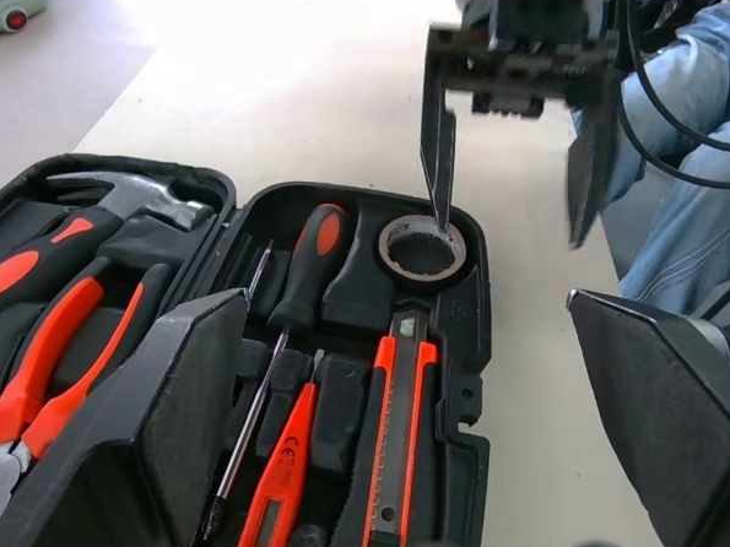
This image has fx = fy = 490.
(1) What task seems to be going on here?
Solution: Robot grippers handling a tool kit
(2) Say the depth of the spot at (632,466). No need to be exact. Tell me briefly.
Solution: Around 3 inches.
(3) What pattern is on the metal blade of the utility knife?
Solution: Evenly spaced slanted lines
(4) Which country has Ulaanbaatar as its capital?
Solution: Ulaanbaatar is the capital of Mongolia.
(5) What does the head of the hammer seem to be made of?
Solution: The hammer's head seems to be made of shiny metal.
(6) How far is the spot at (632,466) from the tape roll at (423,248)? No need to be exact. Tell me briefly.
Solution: Roughly 8 inches.
